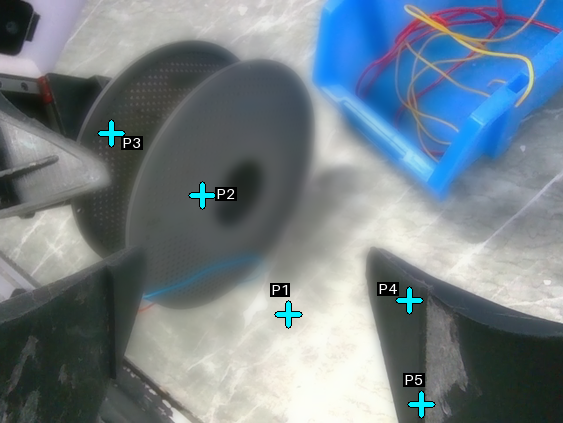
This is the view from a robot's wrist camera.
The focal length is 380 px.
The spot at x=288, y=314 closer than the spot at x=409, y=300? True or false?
false
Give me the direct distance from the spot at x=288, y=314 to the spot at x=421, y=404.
10.7in
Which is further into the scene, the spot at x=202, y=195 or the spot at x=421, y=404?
the spot at x=202, y=195
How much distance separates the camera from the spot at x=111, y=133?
9.8in
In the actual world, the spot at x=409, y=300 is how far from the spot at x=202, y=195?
7.1in
